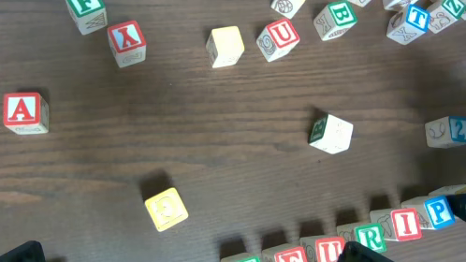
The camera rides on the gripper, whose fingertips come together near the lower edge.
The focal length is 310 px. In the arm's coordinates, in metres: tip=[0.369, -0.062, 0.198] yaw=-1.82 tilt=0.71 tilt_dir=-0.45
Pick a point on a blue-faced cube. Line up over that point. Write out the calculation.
Blue-faced cube: at (450, 134)
Where the gripper would land: (149, 236)
Error right in the picture ≈ 0.329 m
Error up in the picture ≈ 0.115 m
Picture right, in the arm's axes = (cos(yaw), sin(yaw)) = (cos(-1.82), sin(-1.82)) = (-0.247, -0.969)
Picture up, in the arm's axes = (-sin(yaw), cos(yaw)) = (0.969, -0.247)
Move = error right × picture right + error up × picture up = 0.329 × (-0.247, -0.969) + 0.115 × (0.969, -0.247) = (0.030, -0.347) m
New position = tip + move = (0.369, -0.062) + (0.030, -0.347) = (0.399, -0.409) m
Length of the move = √(0.030² + (-0.347)²) = 0.348 m
Lined up to begin with (within 0.02 m)? 0.348 ≥ 0.02, so no
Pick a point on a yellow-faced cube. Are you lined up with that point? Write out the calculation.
Yellow-faced cube: at (167, 211)
Where the gripper would land: (149, 236)
Error right in the picture ≈ 0.013 m
Error up in the picture ≈ 0.024 m
Picture right, in the arm's axes = (cos(yaw), sin(yaw)) = (cos(-1.82), sin(-1.82)) = (-0.247, -0.969)
Picture up, in the arm's axes = (-sin(yaw), cos(yaw)) = (0.969, -0.247)
Move = error right × picture right + error up × picture up = 0.013 × (-0.247, -0.969) + 0.024 × (0.969, -0.247) = (0.020, -0.019) m
New position = tip + move = (0.369, -0.062) + (0.020, -0.019) = (0.389, -0.081) m
Length of the move = √(0.020² + (-0.019)²) = 0.028 m
Lined up (within 0.02 m)? 0.028 ≥ 0.02, so no
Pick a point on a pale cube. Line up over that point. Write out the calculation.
Pale cube: at (333, 129)
Where the gripper would land: (149, 236)
Error right in the picture ≈ 0.183 m
Error up in the picture ≈ 0.111 m
Picture right, in the arm's axes = (cos(yaw), sin(yaw)) = (cos(-1.82), sin(-1.82)) = (-0.247, -0.969)
Picture up, in the arm's axes = (-sin(yaw), cos(yaw)) = (0.969, -0.247)
Move = error right × picture right + error up × picture up = 0.183 × (-0.247, -0.969) + 0.111 × (0.969, -0.247) = (0.062, -0.205) m
New position = tip + move = (0.369, -0.062) + (0.062, -0.205) = (0.431, -0.267) m
Length of the move = √(0.062² + (-0.205)²) = 0.214 m
Lined up to begin with (within 0.02 m)? 0.214 ≥ 0.02, so no
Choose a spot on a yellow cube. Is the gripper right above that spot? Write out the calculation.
Yellow cube: at (225, 48)
Where the gripper would land: (149, 236)
Error right in the picture ≈ 0.067 m
Error up in the picture ≈ 0.189 m
Picture right, in the arm's axes = (cos(yaw), sin(yaw)) = (cos(-1.82), sin(-1.82)) = (-0.247, -0.969)
Picture up, in the arm's axes = (-sin(yaw), cos(yaw)) = (0.969, -0.247)
Move = error right × picture right + error up × picture up = 0.067 × (-0.247, -0.969) + 0.189 × (0.969, -0.247) = (0.167, -0.112) m
New position = tip + move = (0.369, -0.062) + (0.167, -0.112) = (0.536, -0.174) m
Length of the move = √(0.167² + (-0.112)²) = 0.201 m
Lined up (within 0.02 m)? 0.201 ≥ 0.02, so no
